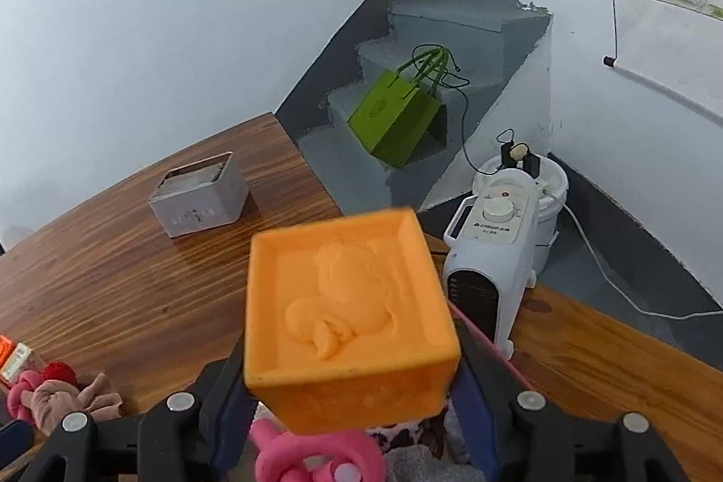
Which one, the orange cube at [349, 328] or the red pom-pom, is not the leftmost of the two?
The orange cube.

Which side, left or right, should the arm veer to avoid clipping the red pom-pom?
Right.

